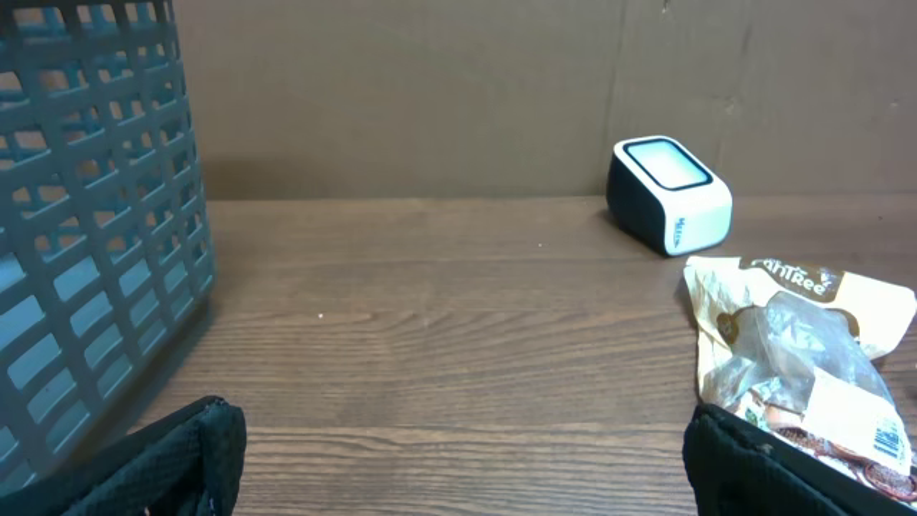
If you use the basket located at (106, 248) as a reference, is the white barcode scanner on the left or the right in the photo? Return JSON.
Answer: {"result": "right"}
Judging by depth from the camera, is the white barcode scanner farther or closer than the basket located at (106, 248)? Return JSON.
Answer: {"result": "farther"}
Suppose the fingers open to 7.5 in. Is the white barcode scanner too wide to slip between them? Return JSON.
Answer: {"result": false}
